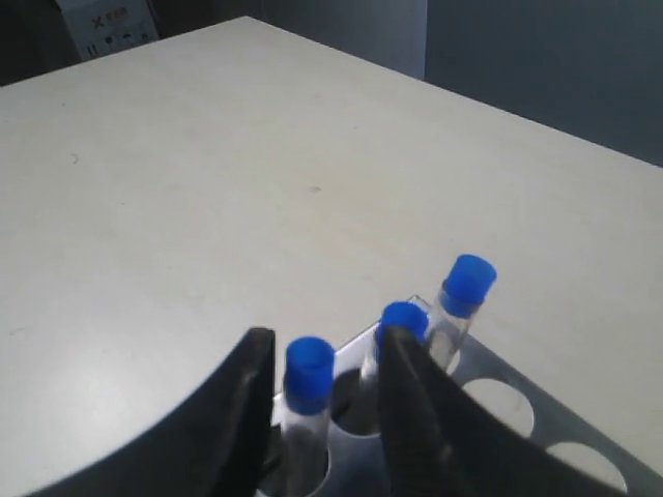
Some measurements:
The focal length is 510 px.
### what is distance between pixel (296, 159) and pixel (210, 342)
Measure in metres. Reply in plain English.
Pixel (296, 159) and pixel (210, 342) are 0.185 m apart.

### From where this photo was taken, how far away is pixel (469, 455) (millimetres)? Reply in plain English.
Pixel (469, 455) has a depth from the camera of 69 mm.

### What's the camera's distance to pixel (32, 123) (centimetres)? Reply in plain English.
Pixel (32, 123) is at a depth of 49.7 cm.

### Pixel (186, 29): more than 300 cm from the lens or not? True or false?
false

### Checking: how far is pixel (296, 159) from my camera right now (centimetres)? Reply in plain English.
The distance between the lens and pixel (296, 159) is 41.4 cm.

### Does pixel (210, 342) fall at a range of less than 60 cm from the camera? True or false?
true

